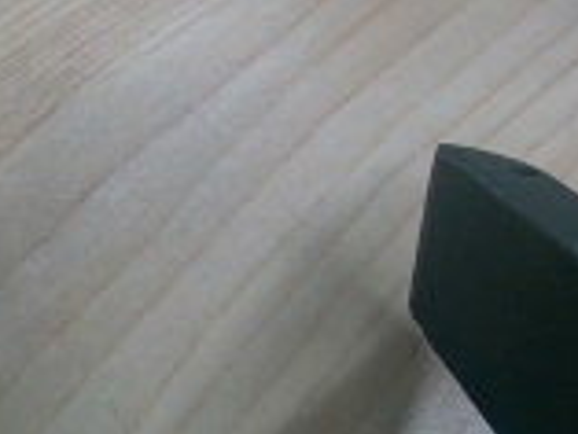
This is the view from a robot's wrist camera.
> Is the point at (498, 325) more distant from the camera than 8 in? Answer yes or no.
No.
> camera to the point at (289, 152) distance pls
Around 4.9 in.
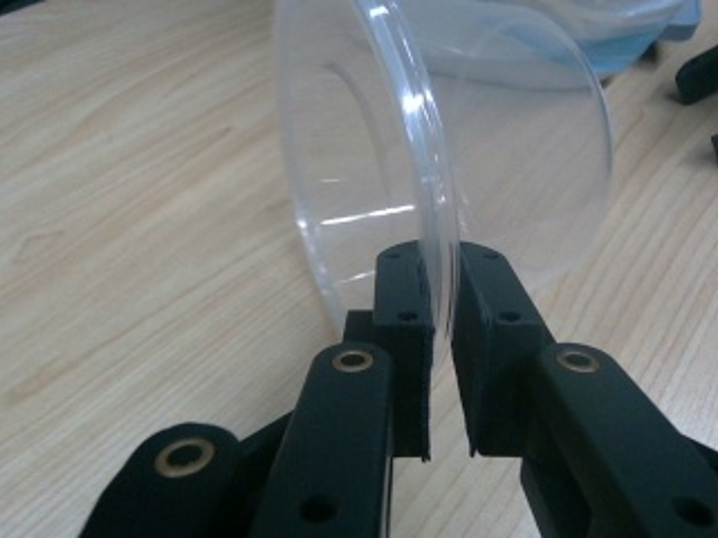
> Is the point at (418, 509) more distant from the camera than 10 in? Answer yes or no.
No.
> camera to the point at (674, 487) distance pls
Around 1.8 in.
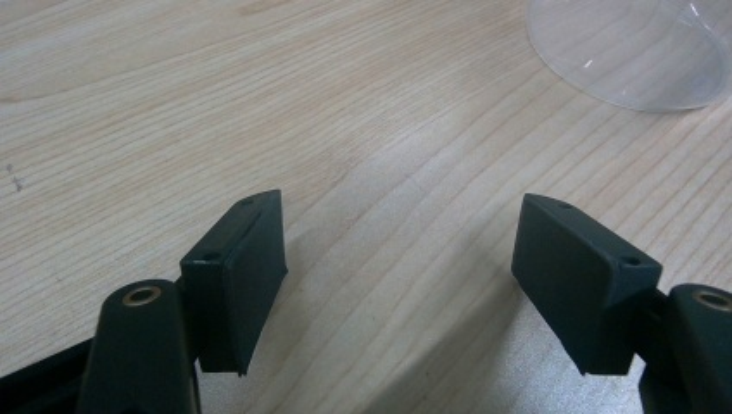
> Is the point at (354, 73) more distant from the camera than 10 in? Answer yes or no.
No.
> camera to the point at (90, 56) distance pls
Around 5.7 in.
